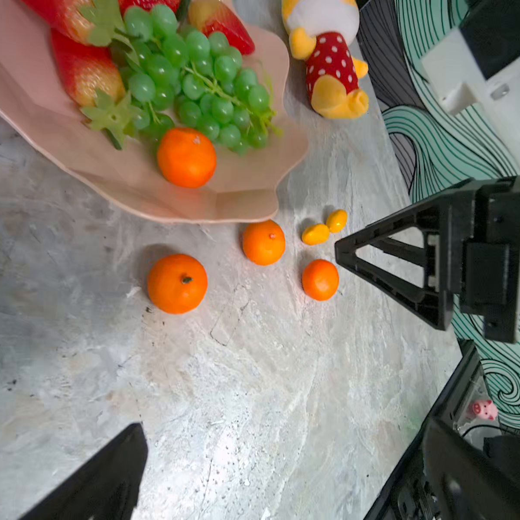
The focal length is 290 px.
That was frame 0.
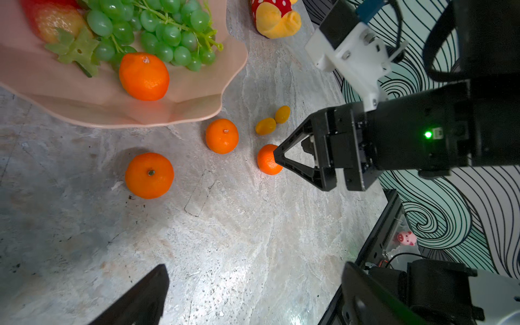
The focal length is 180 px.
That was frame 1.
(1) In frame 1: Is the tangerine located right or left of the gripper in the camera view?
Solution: Left.
